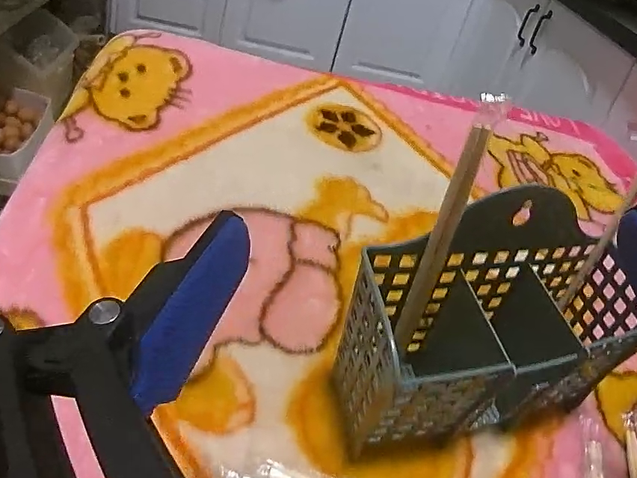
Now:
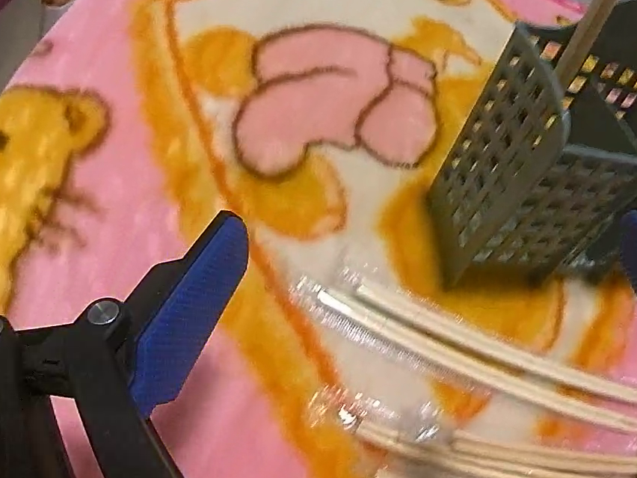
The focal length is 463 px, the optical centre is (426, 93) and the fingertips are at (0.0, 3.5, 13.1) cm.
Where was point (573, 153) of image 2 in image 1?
[416, 383]
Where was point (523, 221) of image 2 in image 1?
[398, 419]
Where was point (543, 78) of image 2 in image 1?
[379, 321]
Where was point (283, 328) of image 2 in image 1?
out of view
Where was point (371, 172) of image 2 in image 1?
[276, 364]
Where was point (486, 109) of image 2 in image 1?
[353, 321]
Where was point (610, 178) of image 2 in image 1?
[470, 383]
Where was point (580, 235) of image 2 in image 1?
[466, 413]
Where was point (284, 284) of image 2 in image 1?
[208, 473]
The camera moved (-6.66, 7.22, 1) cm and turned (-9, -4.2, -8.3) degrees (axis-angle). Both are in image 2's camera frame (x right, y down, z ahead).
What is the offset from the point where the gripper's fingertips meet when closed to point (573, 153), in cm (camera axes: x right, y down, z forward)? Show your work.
In image 1: (416, 383)
Lens distortion: too large to triangulate
Estimated depth: about 17.8 cm
Right of the camera: about 5.9 cm
Down from the camera: about 2.4 cm
From the fingertips = (right, down, depth) - fingertips = (5.9, 2.4, 17.8) - (0.0, 3.5, 13.1) = (5.9, -1.1, 4.7) cm
Would closing now pinch that exact spot? no
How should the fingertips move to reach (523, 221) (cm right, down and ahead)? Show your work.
In image 1: (398, 419)
Lens distortion: too large to triangulate
Estimated depth: about 20.8 cm
Right of the camera: about 4.6 cm
Down from the camera: about 6.0 cm
From the fingertips = (right, down, depth) - fingertips = (4.6, 6.0, 20.8) - (0.0, 3.5, 13.1) = (4.6, 2.5, 7.7) cm
Would closing now pinch that exact spot? no
